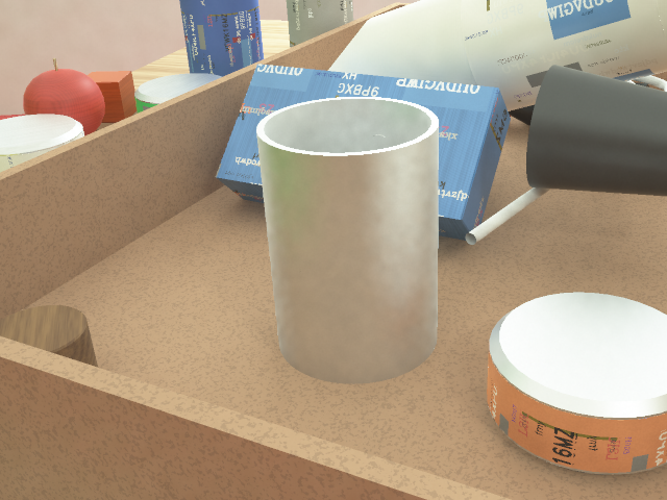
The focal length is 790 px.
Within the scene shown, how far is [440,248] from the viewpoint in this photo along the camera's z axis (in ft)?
1.526

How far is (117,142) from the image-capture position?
46.9 cm

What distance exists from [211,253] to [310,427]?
0.175 m

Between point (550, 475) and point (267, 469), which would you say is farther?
point (550, 475)

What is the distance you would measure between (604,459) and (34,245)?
0.307 m

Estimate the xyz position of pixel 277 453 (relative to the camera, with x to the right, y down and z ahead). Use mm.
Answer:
(-15, 55, 214)

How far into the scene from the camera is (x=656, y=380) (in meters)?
0.287

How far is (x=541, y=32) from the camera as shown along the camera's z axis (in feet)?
1.517

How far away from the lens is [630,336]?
0.313 m

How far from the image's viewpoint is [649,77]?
591mm

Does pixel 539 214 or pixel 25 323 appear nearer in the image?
pixel 25 323

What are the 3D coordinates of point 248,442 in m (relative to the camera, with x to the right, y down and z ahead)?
(-0.023, 0.053, 0.218)

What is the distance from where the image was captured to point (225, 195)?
55.4 cm

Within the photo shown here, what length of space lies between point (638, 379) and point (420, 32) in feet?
0.967

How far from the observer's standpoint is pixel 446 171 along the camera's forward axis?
1.478 ft

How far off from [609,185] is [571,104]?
0.047 m

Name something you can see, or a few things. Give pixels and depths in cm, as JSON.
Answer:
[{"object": "bottle", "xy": [544, 40], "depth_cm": 46.3}, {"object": "cup", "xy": [620, 138], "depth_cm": 38.1}, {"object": "mug", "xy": [352, 234], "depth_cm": 31.9}]
